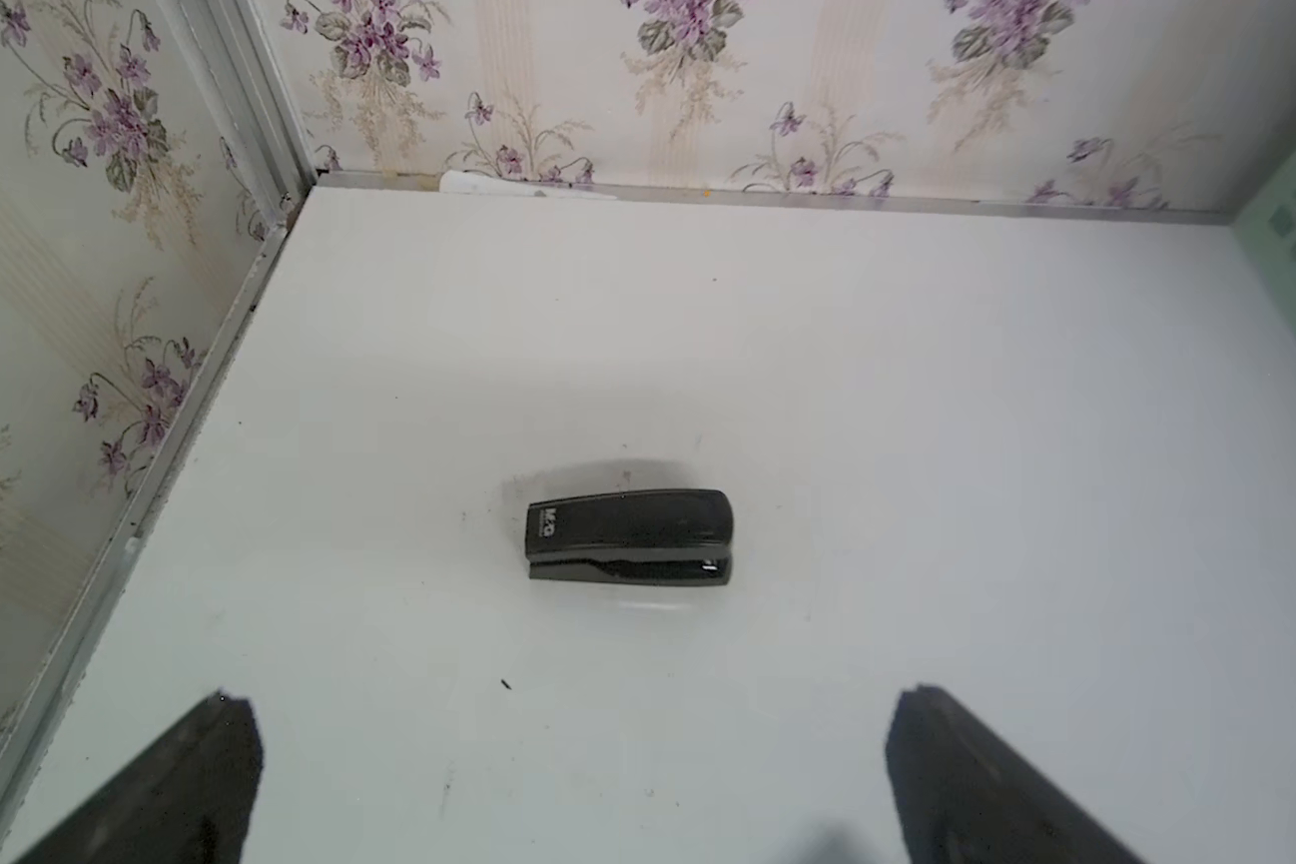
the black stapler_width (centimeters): 5
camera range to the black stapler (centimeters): 31
